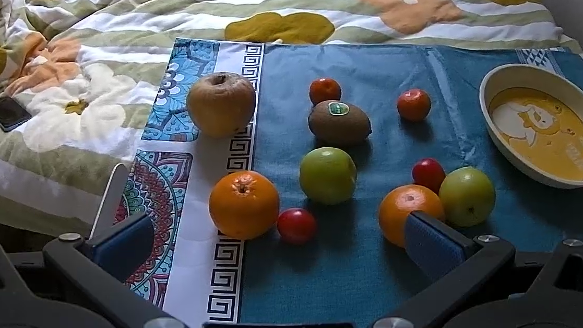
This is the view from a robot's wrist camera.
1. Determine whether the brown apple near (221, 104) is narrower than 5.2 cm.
Nope.
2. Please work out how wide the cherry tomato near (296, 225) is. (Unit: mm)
35 mm
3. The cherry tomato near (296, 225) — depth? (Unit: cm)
Estimated at 32.5 cm.
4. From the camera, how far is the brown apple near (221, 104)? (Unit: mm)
387 mm.
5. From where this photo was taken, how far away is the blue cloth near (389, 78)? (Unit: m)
Looks like 0.486 m.
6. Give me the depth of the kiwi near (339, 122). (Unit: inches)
Roughly 15.4 in.
